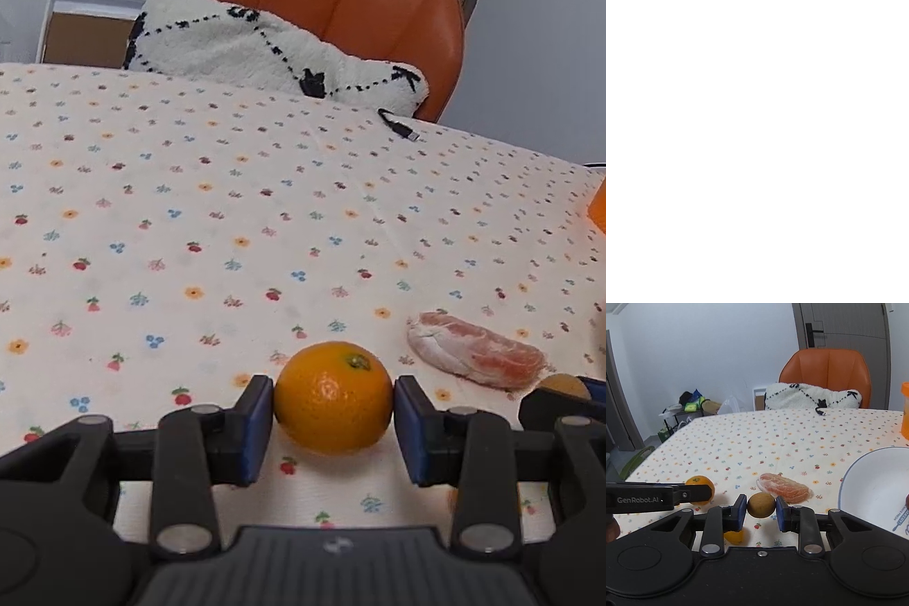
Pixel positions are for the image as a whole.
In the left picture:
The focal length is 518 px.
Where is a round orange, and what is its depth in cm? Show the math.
Pixel: (333, 397)
Edge pixels: (333, 342), (333, 455)
Size in the image = 455 - 342 = 113 px
True size ~ 3.4 cm
Distance from the camera = focal length * true size / size in the image = 518 * 3.4 / 113 = 15.6 cm
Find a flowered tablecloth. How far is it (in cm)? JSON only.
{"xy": [99, 233], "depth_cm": 22.9}
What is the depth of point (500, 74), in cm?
151.3
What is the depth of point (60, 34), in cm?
124.4
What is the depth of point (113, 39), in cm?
130.2
